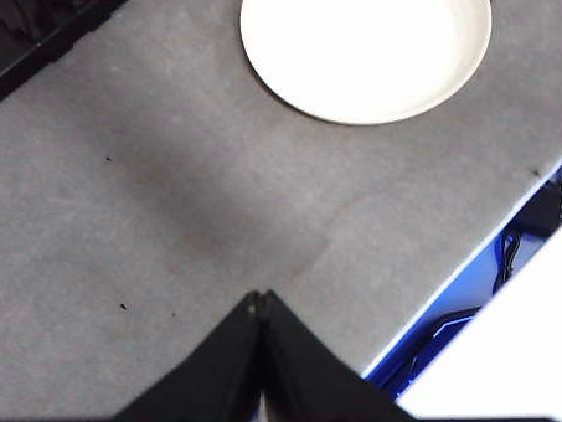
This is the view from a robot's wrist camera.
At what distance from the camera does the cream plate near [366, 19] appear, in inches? 18.9 inches
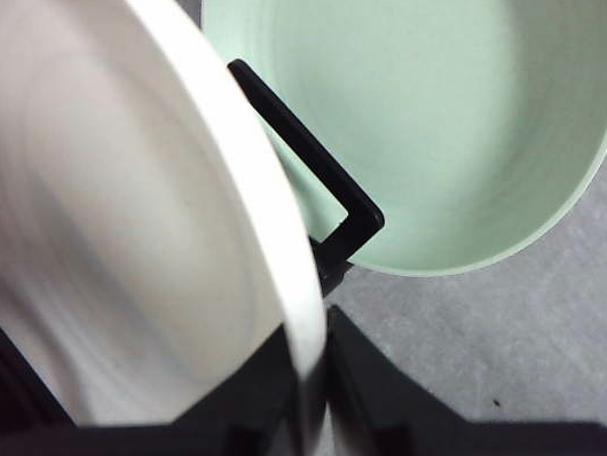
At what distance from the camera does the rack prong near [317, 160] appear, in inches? 9.4 inches
